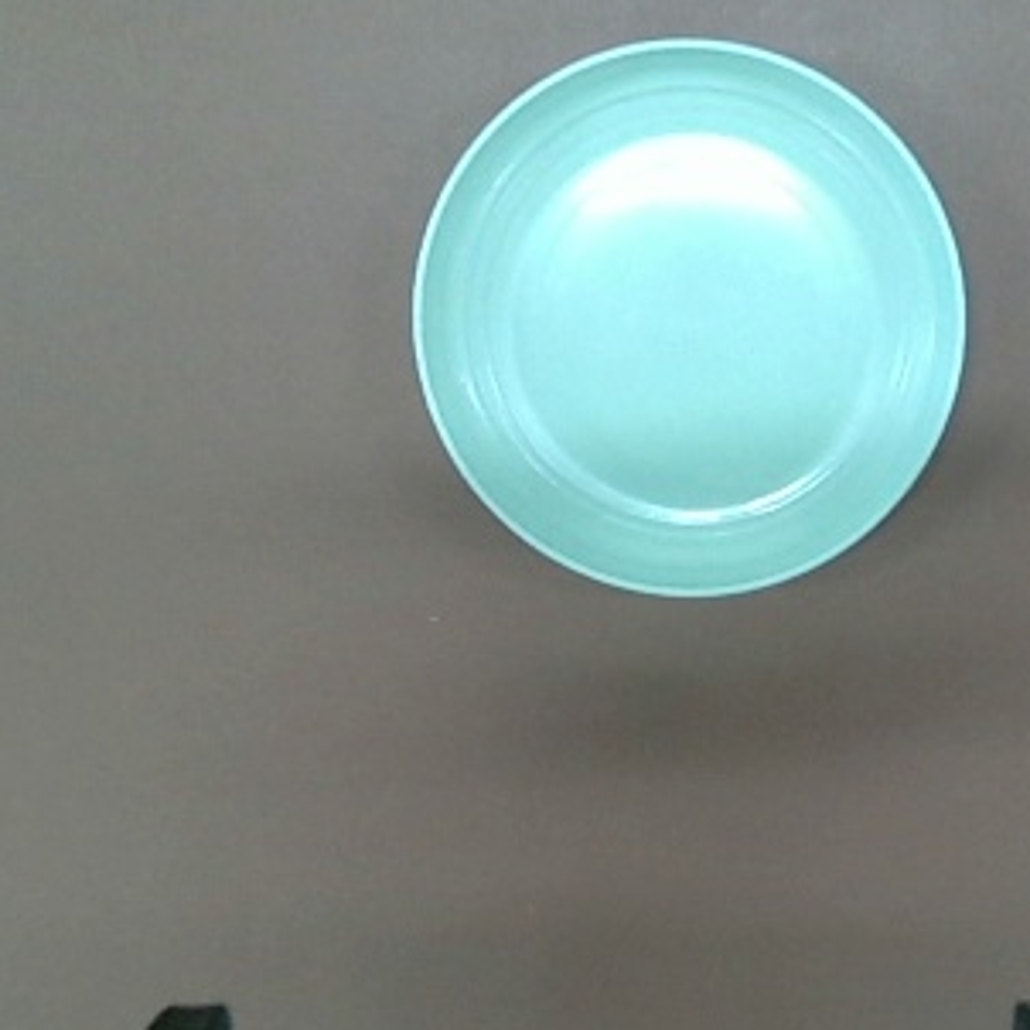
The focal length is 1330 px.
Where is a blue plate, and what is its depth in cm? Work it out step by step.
Pixel: (687, 305)
Opposite edges: (688, 42), (688, 595)
Size in the image = 595 - 42 = 553 px
Real size ≈ 19.6 cm
Depth = focal length * real size / size in the image = 1330 * 19.6 / 553 = 47.1 cm
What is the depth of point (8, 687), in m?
0.543
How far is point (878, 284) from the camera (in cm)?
48.0
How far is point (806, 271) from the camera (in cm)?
48.3
